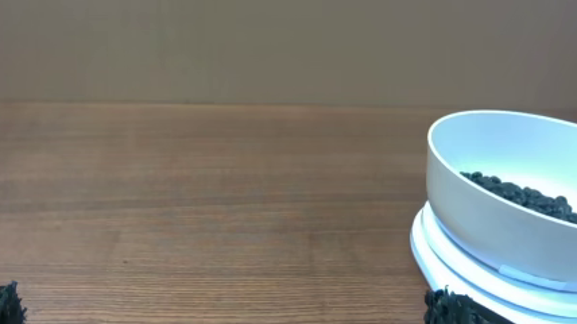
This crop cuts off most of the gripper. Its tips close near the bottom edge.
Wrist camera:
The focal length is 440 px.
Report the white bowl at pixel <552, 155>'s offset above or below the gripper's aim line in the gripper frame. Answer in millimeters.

down: 86

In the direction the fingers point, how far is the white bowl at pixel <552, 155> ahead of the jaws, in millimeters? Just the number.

257

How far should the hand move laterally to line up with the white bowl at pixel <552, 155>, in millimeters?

right: 264

